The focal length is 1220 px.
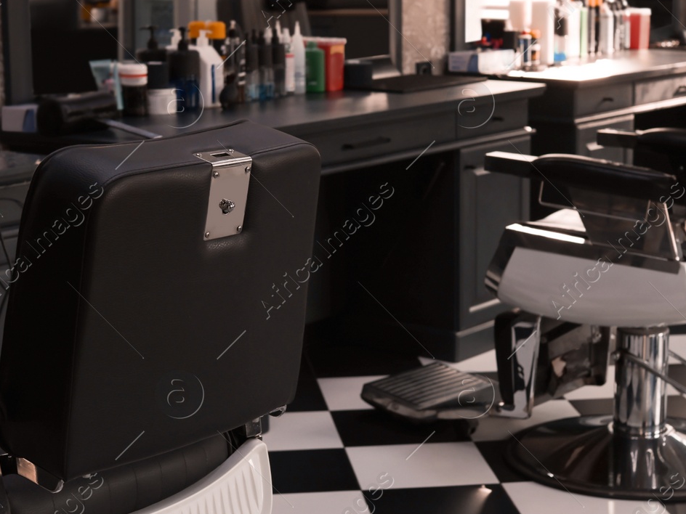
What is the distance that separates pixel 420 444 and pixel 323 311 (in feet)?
3.17

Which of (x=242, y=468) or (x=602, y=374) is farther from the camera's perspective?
(x=602, y=374)

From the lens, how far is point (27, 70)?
3.14 metres

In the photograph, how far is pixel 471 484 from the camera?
3022 millimetres

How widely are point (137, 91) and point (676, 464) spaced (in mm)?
1667

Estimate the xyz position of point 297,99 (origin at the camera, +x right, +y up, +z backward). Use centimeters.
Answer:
(-14, 47, -368)

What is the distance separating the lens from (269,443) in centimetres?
327

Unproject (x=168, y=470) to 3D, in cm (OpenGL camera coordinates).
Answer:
(-25, -30, -172)

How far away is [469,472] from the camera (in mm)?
3102

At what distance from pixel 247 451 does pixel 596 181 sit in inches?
52.5

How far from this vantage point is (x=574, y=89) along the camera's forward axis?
13.4 feet

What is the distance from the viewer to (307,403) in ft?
11.9

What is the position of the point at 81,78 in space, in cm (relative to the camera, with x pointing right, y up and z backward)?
(-70, 48, -325)

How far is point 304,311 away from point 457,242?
218 centimetres

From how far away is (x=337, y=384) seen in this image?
12.4ft

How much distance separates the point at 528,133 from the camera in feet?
13.2

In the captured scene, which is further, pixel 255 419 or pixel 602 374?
pixel 602 374

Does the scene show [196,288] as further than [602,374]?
No

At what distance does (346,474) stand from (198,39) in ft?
4.18

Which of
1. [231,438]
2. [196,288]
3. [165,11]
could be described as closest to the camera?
[196,288]

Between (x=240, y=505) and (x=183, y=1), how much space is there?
2065 mm

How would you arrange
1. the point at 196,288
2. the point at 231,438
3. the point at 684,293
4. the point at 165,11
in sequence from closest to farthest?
the point at 196,288
the point at 231,438
the point at 684,293
the point at 165,11

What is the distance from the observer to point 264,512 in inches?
71.4
